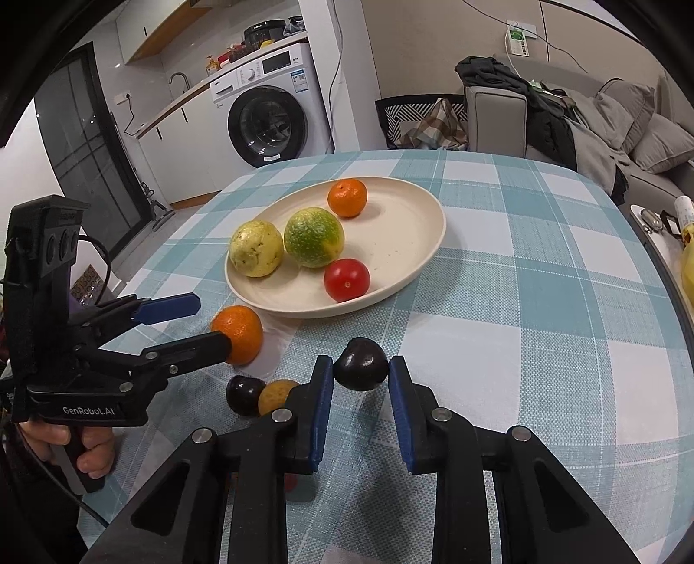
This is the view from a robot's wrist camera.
To pick up the dark plum @ x=361, y=363, how wide is it across? Round it.
-> 0.02 m.
Give me the range from the camera to the loose orange @ x=240, y=333.
A) 0.15 m B) 0.24 m C) 0.39 m D) 0.63 m
-> A
How far into the scene is the dark plum @ x=361, y=363, counting from the camera?
A) 0.06 m B) 0.12 m
-> B
Between the washing machine @ x=269, y=126 and the tan fruit @ x=278, y=396, how far is it?
A) 1.09 m B) 1.57 m C) 0.76 m
-> B
